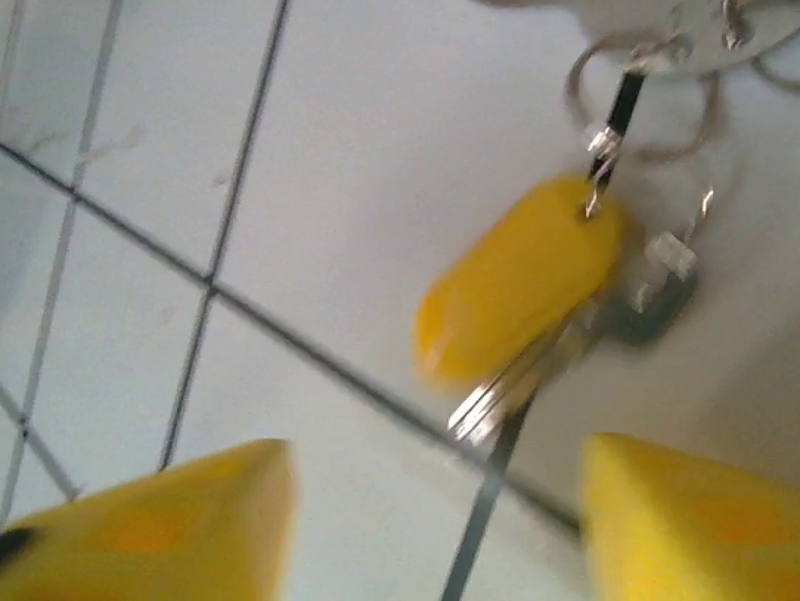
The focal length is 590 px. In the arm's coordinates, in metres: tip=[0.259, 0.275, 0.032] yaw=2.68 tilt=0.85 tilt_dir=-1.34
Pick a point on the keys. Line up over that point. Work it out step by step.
Keys: pixel (647, 309)
Where the gripper would land: (497, 449)
Error right in the picture: about 0.030 m
Error up in the picture: about 0.024 m
Picture right, in the arm's axes = (cos(yaw), sin(yaw)) = (cos(2.68), sin(2.68)) = (-0.895, 0.445)
Picture up, in the arm's axes = (-sin(yaw), cos(yaw)) = (-0.445, -0.895)
Move = error right * picture right + error up * picture up = 0.030 * (-0.895, 0.445) + 0.024 * (-0.445, -0.895) = (-0.038, -0.008) m
Goal = tip + move = (0.259, 0.275) + (-0.038, -0.008) = (0.221, 0.267) m
Distance to move = sqrt((-0.038)^2 + (-0.008)^2) = 0.039 m
Lined up already (within 0.02 m)? 0.039 >= 0.02, so no
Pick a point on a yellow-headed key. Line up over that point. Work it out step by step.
Yellow-headed key: pixel (521, 279)
Where the gripper would land: (497, 449)
Error right in the picture: about 0.012 m
Error up in the picture: about 0.029 m
Picture right, in the arm's axes = (cos(yaw), sin(yaw)) = (cos(2.68), sin(2.68)) = (-0.895, 0.445)
Picture up, in the arm's axes = (-sin(yaw), cos(yaw)) = (-0.445, -0.895)
Move = error right * picture right + error up * picture up = 0.012 * (-0.895, 0.445) + 0.029 * (-0.445, -0.895) = (-0.024, -0.021) m
Goal = tip + move = (0.259, 0.275) + (-0.024, -0.021) = (0.235, 0.254) m
Distance to move = sqrt((-0.024)^2 + (-0.021)^2) = 0.032 m
Lined up already (within 0.02 m)? 0.032 >= 0.02, so no
